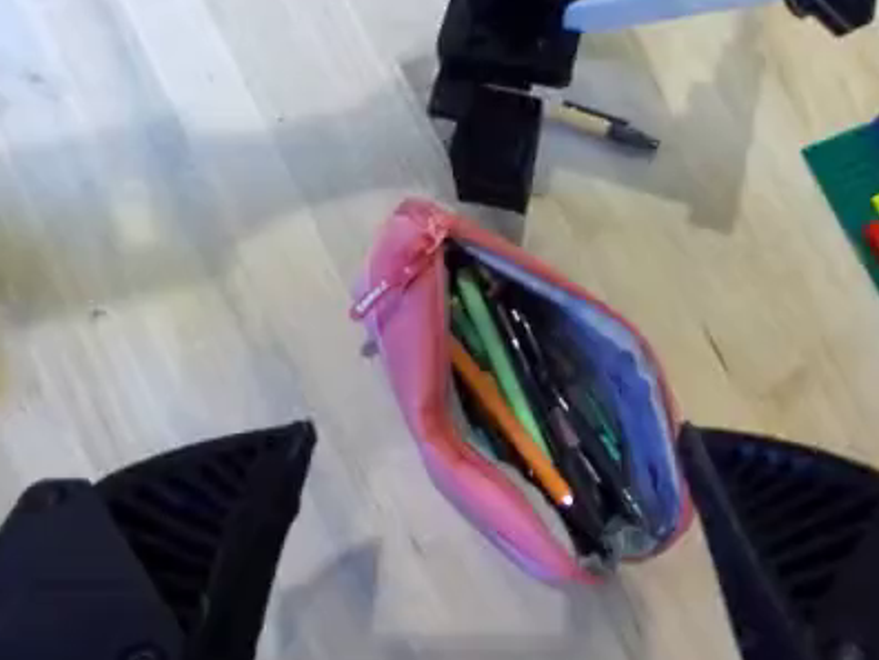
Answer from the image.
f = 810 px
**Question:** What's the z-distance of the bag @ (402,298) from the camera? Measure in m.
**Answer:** 0.397 m

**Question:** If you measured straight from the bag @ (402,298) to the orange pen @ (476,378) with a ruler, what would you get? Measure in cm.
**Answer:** 5.9 cm

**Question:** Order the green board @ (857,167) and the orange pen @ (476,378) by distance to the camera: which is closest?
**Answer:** the orange pen

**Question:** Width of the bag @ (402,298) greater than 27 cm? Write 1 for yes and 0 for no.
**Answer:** 0

